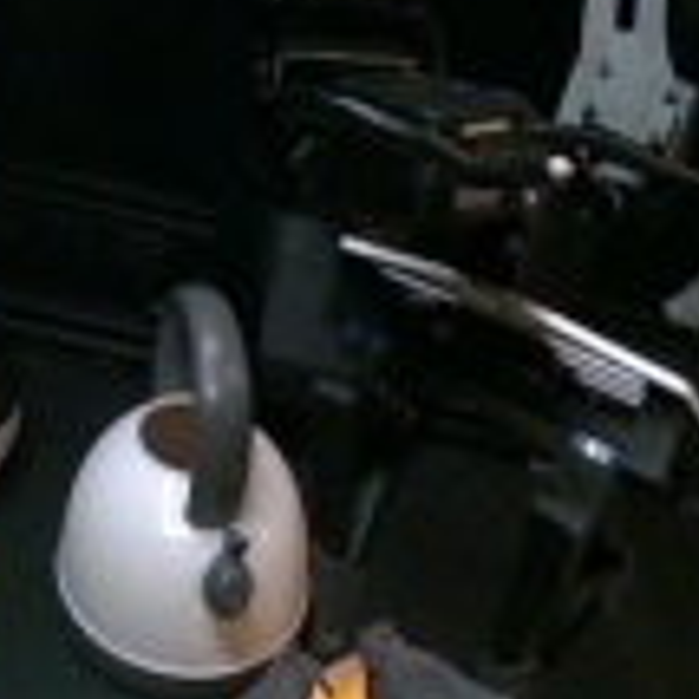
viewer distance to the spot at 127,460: 18 inches.
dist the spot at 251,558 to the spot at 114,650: 3 inches.
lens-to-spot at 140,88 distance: 31 inches.
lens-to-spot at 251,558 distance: 17 inches.
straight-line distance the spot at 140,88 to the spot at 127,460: 16 inches.
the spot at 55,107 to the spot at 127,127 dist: 2 inches.
